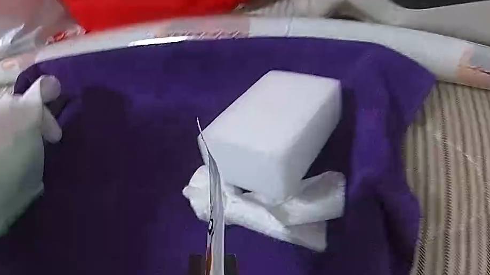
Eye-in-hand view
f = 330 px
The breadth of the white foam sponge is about 2.2 inches.
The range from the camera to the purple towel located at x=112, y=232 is 8.3 inches.
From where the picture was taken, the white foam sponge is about 6.2 inches away.
